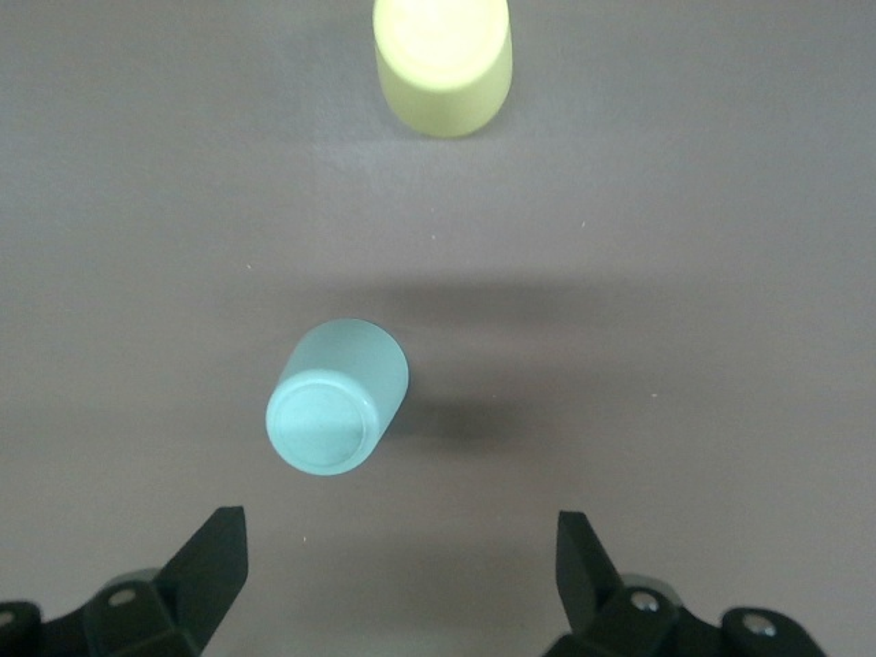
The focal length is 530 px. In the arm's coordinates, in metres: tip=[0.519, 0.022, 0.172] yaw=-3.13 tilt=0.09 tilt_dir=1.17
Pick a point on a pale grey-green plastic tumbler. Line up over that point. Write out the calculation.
Pale grey-green plastic tumbler: at (338, 393)
Where the gripper would land: (431, 369)
Offset right in the image ≈ -0.042 m
Offset up in the image ≈ 0.009 m (measured in the arm's xy plane; from this camera angle, the point appears below the landing spot)
Image right, in the arm's axes = (cos(yaw), sin(yaw)) = (cos(-3.13), sin(-3.13)) = (-1.000, -0.012)
Image up, in the arm's axes = (-sin(yaw), cos(yaw)) = (0.012, -1.000)
Move = offset right · image right + offset up · image up = -0.042 · (-1.000, -0.012) + 0.009 · (0.012, -1.000) = (0.042, -0.008) m
Target = tip + move = (0.519, 0.022) + (0.042, -0.008) = (0.561, 0.014) m
Length of the move = √(0.042² + (-0.008)²) = 0.043 m
Lined up before the move (within 0.02 m)? 0.043 ≥ 0.02, so no
